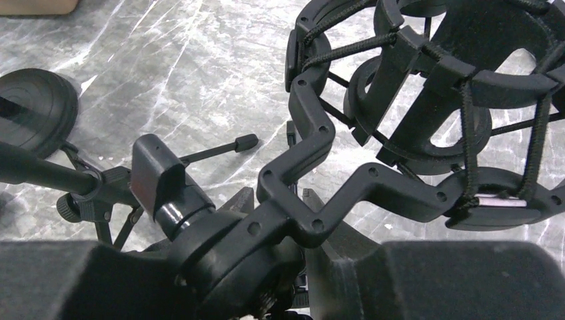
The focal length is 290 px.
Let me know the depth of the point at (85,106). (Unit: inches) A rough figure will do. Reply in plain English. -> From the lens, the point at (85,106) is about 12 inches away.
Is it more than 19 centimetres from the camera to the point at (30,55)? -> Yes
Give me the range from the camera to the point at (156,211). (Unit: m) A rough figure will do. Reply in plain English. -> From the viewpoint of this photo, the point at (156,211) is 0.10 metres away.
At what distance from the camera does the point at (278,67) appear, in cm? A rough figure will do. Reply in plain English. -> Seen from the camera, the point at (278,67) lies at a depth of 29 centimetres.
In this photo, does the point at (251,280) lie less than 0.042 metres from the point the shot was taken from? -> No
